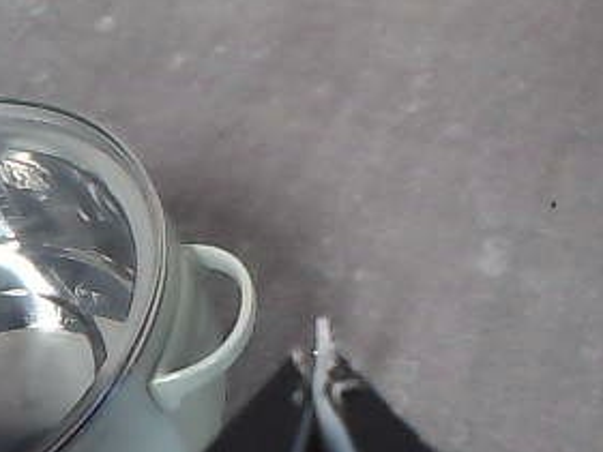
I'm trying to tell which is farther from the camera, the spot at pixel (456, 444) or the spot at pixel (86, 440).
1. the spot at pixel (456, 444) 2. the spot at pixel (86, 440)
1.
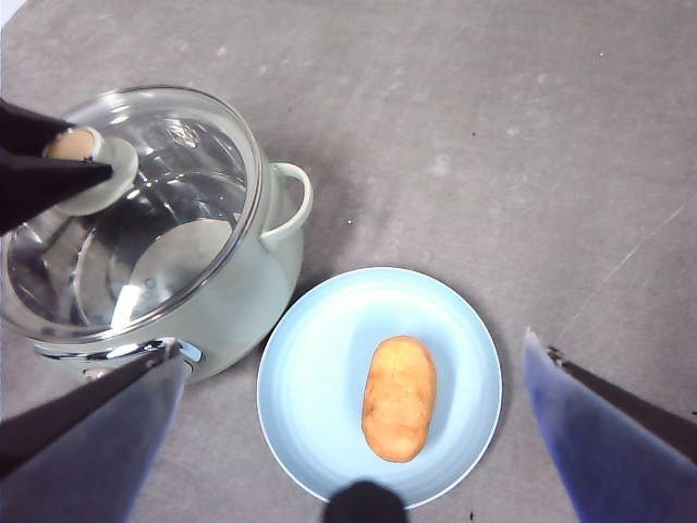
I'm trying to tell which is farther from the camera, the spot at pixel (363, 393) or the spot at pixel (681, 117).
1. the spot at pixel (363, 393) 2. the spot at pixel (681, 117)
2.
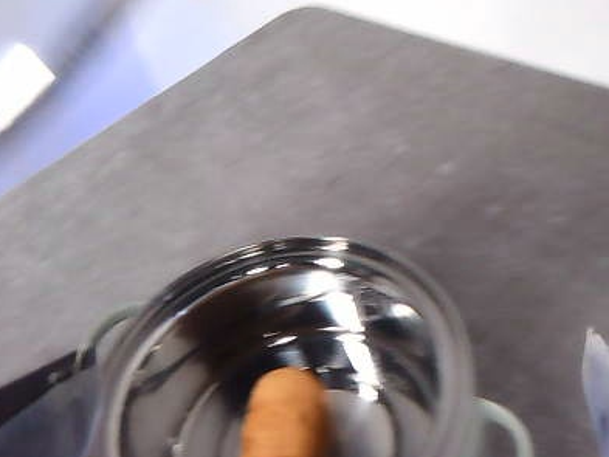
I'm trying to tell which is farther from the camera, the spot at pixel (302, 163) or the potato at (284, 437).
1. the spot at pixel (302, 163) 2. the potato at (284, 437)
1.
